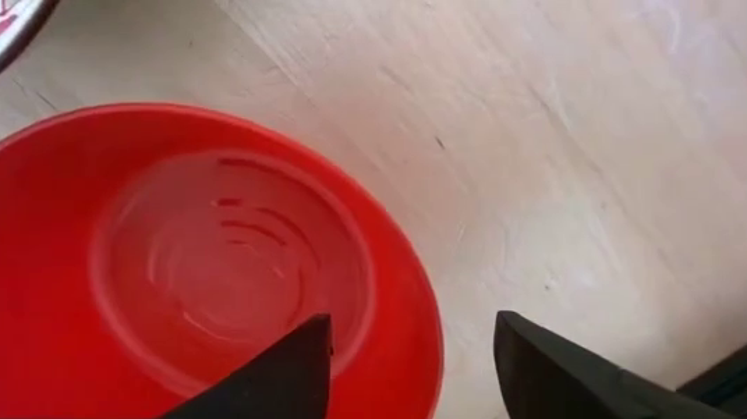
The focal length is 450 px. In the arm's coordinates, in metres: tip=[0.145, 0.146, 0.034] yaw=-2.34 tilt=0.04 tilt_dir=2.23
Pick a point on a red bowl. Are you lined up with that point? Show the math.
Red bowl: pixel (183, 279)
Spot straight below the gripper: (400, 271)
Offset right in the picture ≈ -0.071 m
Offset up in the picture ≈ -0.006 m
Picture right, in the arm's axes = (cos(yaw), sin(yaw)) = (cos(-2.34), sin(-2.34)) = (-0.696, -0.718)
Picture up, in the arm's axes = (-sin(yaw), cos(yaw)) = (0.718, -0.696)
Move = offset right * picture right + offset up * picture up = -0.071 * (-0.696, -0.718) + (-0.006) * (0.718, -0.696) = (0.045, 0.055) m
New position = tip + move = (0.145, 0.146) + (0.045, 0.055) = (0.190, 0.201) m
Length of the move = sqrt(0.045^2 + 0.055^2) = 0.071 m
Lined up (within 0.02 m)? 0.071 >= 0.02, so no
